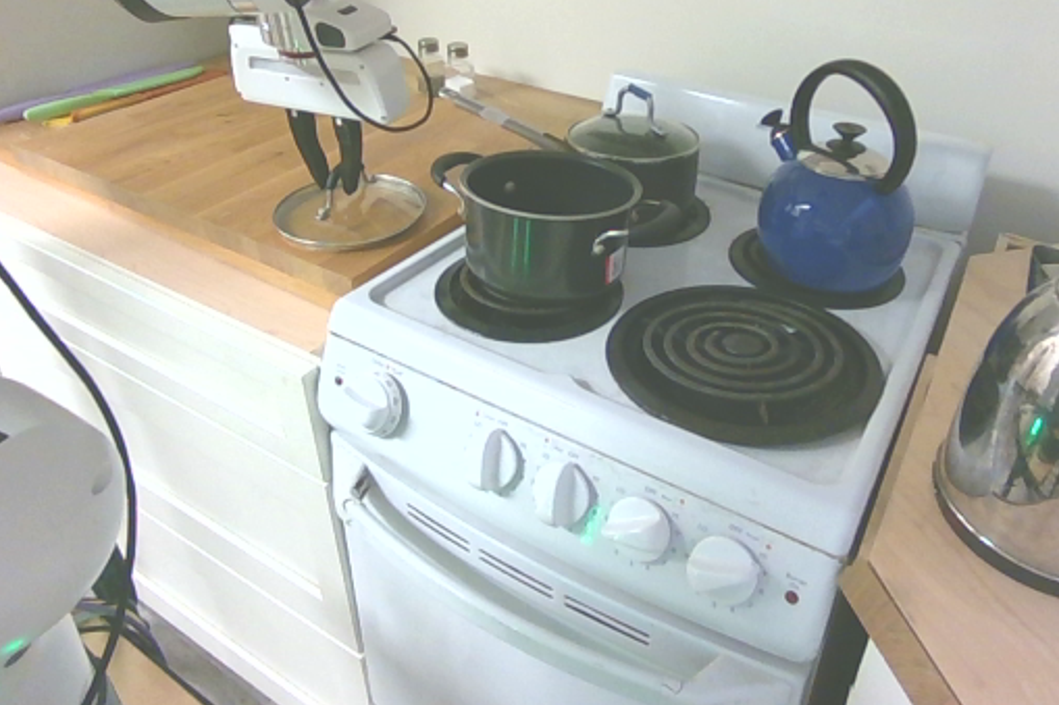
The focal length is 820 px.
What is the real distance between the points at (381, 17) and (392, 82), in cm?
6.2
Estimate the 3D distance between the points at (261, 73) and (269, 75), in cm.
1.1
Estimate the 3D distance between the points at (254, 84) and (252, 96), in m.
0.017
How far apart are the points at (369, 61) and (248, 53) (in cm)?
15.7
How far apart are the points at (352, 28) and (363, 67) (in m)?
0.037
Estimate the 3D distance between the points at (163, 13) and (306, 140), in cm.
21.8
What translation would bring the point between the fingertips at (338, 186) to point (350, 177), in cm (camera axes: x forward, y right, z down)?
-3.0, 2.2, -0.7
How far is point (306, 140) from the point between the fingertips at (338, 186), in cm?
6.2
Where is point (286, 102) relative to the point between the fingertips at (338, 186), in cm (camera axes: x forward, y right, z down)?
-5.5, -3.9, -8.4
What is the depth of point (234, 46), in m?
0.851
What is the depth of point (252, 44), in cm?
83.7
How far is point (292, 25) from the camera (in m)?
0.772
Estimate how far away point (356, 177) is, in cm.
89.4
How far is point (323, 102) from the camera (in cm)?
83.5
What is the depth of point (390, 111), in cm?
80.7
